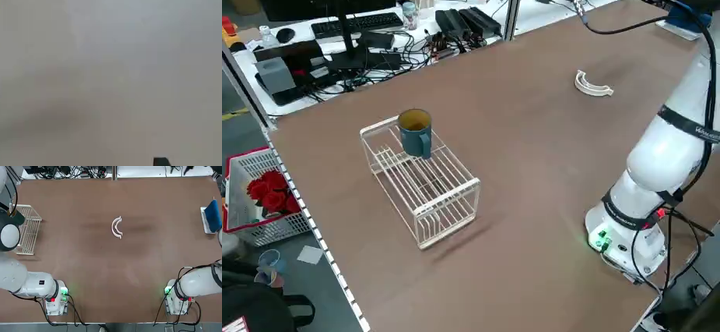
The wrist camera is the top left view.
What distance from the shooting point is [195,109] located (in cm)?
60.5

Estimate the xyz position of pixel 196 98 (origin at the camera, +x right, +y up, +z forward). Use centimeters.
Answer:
(18.4, -3.2, 60.2)

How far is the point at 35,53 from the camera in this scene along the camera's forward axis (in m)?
0.564

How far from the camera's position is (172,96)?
0.597 m

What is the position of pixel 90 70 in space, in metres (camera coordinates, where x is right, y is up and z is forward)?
(-0.044, 0.027, 0.577)

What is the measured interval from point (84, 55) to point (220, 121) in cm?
33.1

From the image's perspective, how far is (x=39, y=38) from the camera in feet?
1.836

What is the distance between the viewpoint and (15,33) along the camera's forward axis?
0.555 meters

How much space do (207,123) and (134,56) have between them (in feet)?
0.719

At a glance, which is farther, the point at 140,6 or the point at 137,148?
the point at 137,148

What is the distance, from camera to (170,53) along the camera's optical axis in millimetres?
582

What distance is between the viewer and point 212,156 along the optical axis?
0.626m

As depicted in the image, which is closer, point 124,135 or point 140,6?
point 140,6

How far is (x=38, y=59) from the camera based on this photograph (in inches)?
22.31

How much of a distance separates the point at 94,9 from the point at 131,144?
30.5 cm

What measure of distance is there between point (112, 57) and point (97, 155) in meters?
0.221

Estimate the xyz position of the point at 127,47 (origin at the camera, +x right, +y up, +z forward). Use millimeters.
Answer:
(33, 76, 574)

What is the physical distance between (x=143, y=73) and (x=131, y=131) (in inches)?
5.18

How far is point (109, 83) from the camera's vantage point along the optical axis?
23.00 inches

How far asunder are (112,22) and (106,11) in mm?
27
